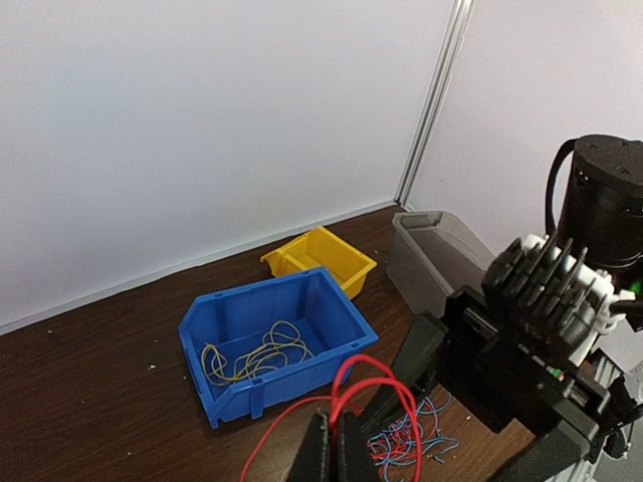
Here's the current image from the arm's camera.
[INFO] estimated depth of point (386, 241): 80.8 cm
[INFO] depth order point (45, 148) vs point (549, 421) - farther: point (45, 148)
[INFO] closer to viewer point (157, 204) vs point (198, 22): point (198, 22)
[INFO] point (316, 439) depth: 7.5 cm
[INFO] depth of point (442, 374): 17.6 cm
